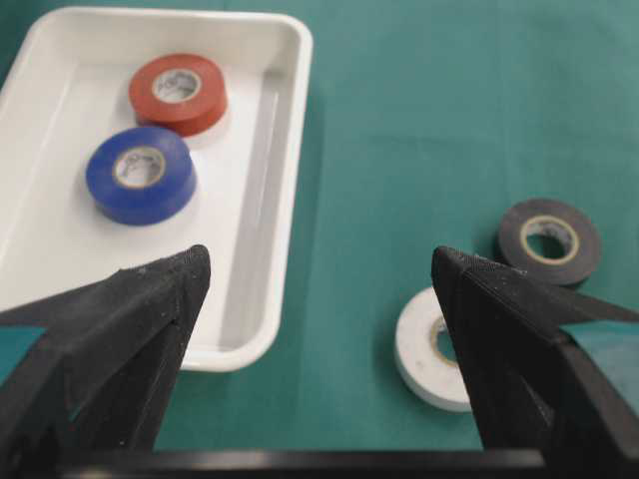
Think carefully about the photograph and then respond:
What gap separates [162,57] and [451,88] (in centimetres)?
23.8

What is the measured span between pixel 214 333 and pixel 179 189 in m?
0.107

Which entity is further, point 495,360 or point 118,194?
point 118,194

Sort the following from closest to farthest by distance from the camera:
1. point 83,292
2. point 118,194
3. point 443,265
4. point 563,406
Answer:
point 563,406 < point 83,292 < point 443,265 < point 118,194

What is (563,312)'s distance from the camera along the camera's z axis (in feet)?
0.357

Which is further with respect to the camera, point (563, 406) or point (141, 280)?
point (141, 280)

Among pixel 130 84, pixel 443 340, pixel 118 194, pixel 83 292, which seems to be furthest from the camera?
pixel 130 84

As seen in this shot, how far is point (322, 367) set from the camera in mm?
398

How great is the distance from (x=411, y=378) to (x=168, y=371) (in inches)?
10.34

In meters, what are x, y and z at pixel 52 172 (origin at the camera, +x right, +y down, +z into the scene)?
(-0.195, -0.048, 0.480)

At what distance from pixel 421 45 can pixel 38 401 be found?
1.682ft

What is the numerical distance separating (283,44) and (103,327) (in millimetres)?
441

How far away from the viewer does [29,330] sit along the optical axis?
98 millimetres

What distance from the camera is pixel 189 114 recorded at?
0.481 metres

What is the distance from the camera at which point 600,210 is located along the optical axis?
456 millimetres

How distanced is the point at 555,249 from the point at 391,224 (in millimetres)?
114

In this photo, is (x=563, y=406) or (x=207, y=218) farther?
(x=207, y=218)

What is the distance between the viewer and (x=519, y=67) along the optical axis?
1.743 ft

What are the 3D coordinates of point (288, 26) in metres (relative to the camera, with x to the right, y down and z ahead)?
(-0.017, -0.164, 0.500)

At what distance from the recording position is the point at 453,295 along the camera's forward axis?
0.485ft

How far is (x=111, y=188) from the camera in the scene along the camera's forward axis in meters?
0.446

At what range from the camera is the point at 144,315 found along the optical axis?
120 mm

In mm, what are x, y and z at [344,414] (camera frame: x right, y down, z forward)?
(21, 108, 383)
